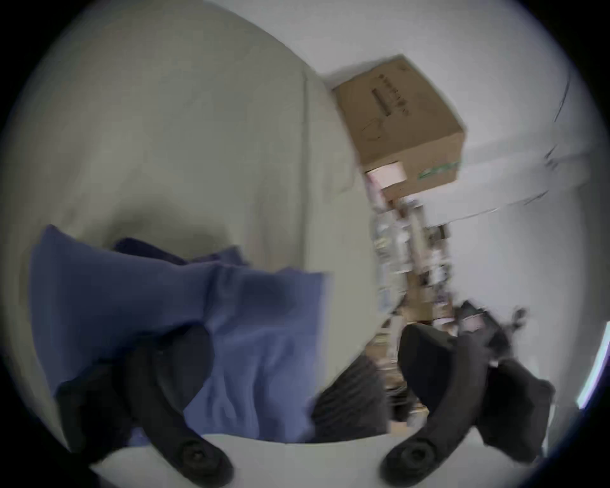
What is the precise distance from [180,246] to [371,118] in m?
0.884

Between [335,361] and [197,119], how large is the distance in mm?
408

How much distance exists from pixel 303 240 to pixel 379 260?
415 mm

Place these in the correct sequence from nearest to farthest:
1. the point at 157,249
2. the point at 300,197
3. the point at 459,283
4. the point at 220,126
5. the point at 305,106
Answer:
the point at 157,249 → the point at 220,126 → the point at 300,197 → the point at 305,106 → the point at 459,283

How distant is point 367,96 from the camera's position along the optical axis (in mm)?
666

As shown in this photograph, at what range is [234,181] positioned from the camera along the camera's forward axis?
0.586 ft

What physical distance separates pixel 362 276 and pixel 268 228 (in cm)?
31.1

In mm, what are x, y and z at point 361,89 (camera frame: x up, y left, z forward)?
(812, -295, 683)

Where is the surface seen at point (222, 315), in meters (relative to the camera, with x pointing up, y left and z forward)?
(-0.044, 0.051, 0.099)

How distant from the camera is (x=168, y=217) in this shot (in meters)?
0.117

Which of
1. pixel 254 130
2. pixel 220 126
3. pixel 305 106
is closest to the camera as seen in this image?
pixel 220 126

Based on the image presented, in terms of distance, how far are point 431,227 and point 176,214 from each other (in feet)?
10.108

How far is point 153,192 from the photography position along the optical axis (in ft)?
0.353

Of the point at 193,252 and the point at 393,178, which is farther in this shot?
the point at 393,178

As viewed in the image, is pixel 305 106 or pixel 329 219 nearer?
pixel 329 219

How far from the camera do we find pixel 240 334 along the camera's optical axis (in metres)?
0.101

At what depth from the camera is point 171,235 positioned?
0.118 m

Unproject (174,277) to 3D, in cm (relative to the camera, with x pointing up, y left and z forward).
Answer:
(-2.0, 7.9, 9.0)

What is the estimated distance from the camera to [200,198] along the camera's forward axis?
0.144 m

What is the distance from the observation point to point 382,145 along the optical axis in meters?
0.636

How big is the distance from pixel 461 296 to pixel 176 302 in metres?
3.628

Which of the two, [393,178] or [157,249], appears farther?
[393,178]

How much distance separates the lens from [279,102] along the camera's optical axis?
28.4cm
